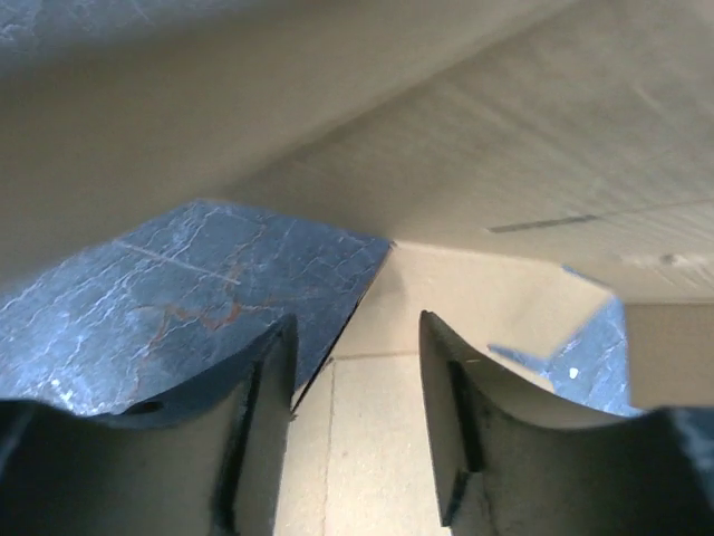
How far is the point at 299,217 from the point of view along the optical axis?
0.657 ft

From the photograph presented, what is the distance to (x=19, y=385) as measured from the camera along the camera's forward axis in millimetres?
153

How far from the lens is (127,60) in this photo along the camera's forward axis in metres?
0.172

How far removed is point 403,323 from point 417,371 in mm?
26

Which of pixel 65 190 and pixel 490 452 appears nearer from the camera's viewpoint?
pixel 490 452

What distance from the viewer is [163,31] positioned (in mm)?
180

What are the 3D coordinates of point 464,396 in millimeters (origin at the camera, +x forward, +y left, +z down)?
(88, -20, 26)

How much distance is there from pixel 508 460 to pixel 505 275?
19.6 centimetres

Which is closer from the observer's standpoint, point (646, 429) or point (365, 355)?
point (646, 429)

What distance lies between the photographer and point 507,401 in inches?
3.04

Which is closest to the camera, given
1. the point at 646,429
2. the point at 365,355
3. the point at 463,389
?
the point at 646,429

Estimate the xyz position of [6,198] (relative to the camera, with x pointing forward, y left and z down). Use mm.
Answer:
(150, 124, -25)

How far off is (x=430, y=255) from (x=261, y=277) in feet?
0.288

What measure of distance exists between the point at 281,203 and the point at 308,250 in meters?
0.026

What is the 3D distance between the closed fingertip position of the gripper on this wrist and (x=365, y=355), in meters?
0.066

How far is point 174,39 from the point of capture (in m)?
0.181

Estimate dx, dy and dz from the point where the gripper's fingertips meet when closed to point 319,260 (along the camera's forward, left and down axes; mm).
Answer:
(56, 18, -23)

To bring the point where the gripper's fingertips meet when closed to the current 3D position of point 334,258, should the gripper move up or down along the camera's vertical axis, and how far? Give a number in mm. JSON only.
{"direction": "up", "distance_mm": 24}

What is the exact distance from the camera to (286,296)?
0.647 feet

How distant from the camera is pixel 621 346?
0.981 feet

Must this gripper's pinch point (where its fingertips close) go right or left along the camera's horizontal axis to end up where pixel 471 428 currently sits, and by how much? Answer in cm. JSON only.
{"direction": "right", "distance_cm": 2.2}

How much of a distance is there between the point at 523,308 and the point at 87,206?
222mm

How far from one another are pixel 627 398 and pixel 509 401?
10.91 inches

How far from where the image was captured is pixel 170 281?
176mm

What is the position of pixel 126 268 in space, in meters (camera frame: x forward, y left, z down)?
(0.169, 0.093, 0.000)

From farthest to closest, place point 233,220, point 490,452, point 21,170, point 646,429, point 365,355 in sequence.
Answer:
point 365,355, point 233,220, point 21,170, point 490,452, point 646,429

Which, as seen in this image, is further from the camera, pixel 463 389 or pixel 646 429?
pixel 463 389
